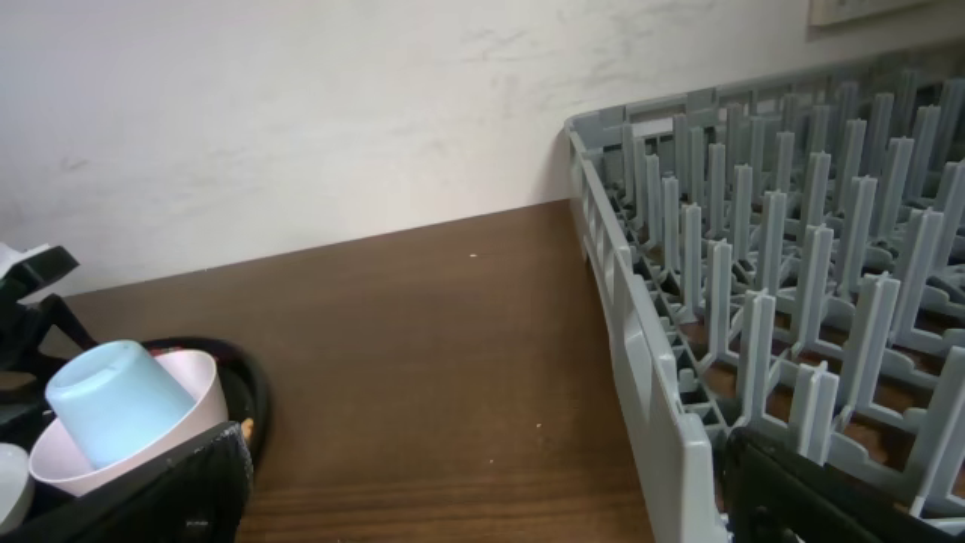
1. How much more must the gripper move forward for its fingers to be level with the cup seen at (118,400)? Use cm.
Close to 17 cm.
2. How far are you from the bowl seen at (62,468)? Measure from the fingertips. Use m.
The bowl seen at (62,468) is 0.36 m away.
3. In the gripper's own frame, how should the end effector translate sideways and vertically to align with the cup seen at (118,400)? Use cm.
You'd move 23 cm left and 13 cm down.
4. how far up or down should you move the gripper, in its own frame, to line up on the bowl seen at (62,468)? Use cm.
It's 18 cm down.
